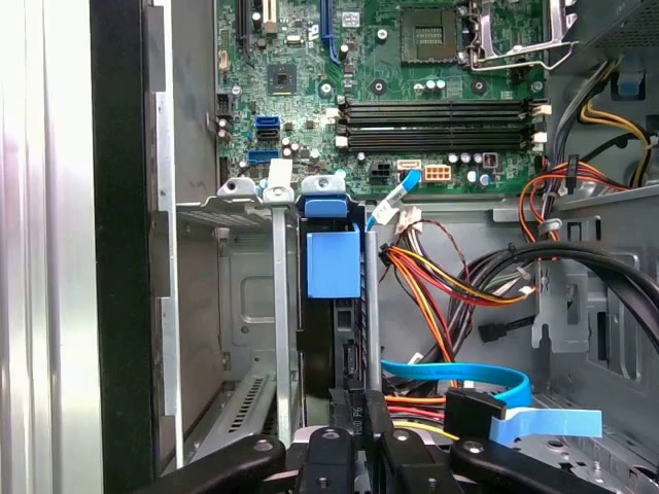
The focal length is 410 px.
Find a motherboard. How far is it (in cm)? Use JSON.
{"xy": [357, 90], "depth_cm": 29.9}
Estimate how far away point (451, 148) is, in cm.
29.3
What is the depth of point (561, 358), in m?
0.293
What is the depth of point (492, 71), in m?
0.298
